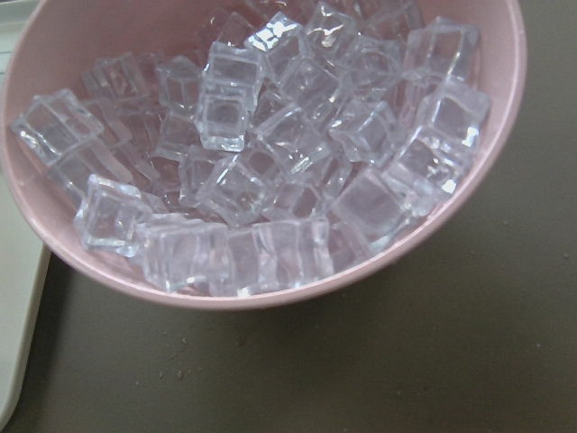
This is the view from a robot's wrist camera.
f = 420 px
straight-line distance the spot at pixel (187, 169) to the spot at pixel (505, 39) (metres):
0.15
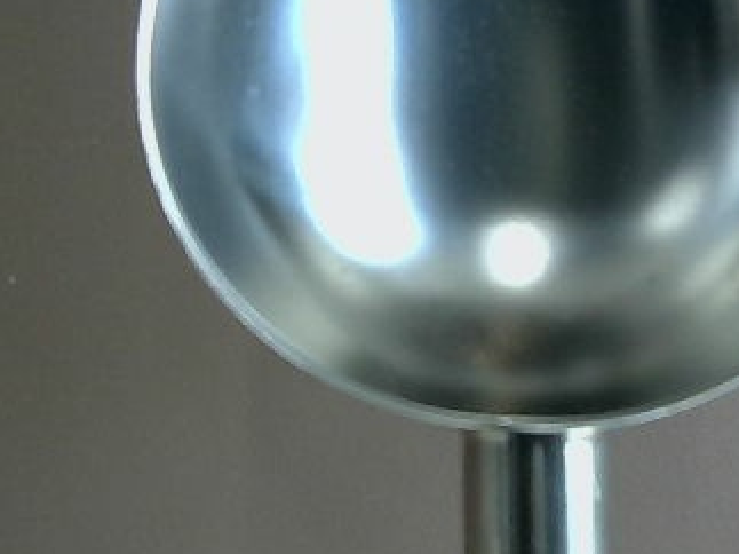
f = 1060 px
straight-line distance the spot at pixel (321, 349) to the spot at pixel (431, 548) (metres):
0.13
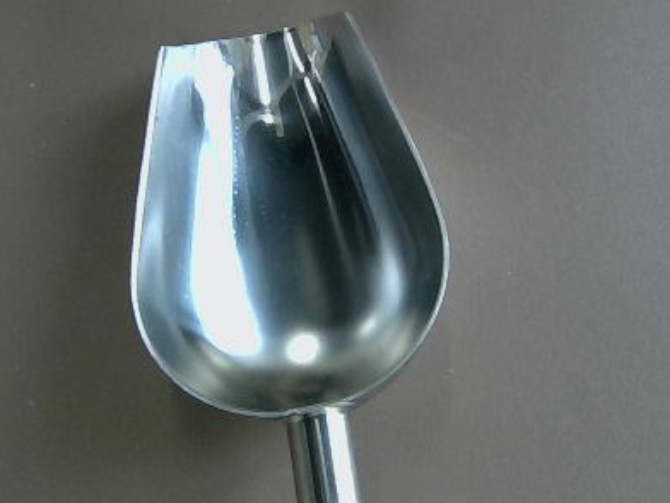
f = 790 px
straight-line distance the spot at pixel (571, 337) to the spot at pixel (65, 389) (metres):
0.18
